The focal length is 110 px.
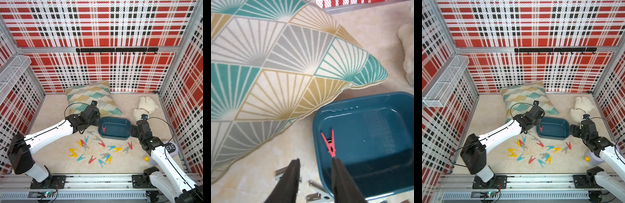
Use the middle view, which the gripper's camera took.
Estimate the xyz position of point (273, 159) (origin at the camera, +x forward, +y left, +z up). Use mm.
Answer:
(259, 89, -122)

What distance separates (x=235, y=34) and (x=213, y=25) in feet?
0.099

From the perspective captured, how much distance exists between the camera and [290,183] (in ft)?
0.226

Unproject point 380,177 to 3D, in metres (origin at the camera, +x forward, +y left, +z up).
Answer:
(0.243, -0.147, -0.153)

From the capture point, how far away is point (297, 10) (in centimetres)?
18.2

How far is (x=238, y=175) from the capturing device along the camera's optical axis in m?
0.248

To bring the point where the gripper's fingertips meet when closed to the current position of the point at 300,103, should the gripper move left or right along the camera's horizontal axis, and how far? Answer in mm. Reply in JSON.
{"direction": "left", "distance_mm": 20}

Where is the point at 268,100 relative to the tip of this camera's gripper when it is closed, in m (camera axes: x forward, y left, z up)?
(0.065, 0.063, 0.051)

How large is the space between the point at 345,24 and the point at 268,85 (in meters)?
0.379

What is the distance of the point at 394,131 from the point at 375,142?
2.38 inches

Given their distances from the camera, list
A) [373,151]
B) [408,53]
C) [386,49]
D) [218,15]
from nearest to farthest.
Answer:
[218,15] → [373,151] → [408,53] → [386,49]

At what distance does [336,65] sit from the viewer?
18.2 centimetres

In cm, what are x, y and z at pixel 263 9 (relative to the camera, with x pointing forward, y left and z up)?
(16.8, 7.2, 12.7)

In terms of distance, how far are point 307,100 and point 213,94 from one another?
122 mm

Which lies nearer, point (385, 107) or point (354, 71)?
point (354, 71)

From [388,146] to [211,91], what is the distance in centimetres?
35.2

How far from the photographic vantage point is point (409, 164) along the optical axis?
25.9 centimetres

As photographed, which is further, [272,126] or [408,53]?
[408,53]

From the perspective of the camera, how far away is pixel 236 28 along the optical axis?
15.6 cm

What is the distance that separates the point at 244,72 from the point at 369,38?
1.319 ft

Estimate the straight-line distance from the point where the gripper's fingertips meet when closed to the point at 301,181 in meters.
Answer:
0.189

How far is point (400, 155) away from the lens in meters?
0.265

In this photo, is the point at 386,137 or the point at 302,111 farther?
the point at 386,137

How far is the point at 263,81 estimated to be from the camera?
0.156m

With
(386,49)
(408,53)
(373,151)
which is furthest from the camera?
(386,49)

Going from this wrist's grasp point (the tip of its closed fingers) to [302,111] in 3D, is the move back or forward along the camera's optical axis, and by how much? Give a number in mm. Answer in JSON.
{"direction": "forward", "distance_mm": 95}

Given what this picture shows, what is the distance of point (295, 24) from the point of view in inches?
6.75
